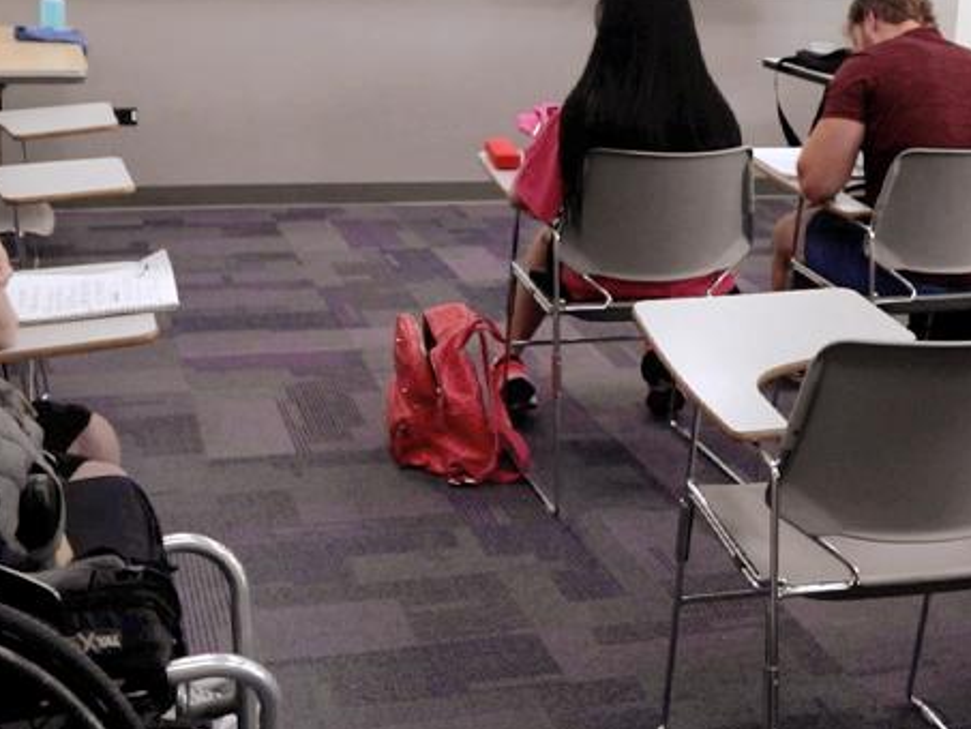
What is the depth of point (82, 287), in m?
2.20
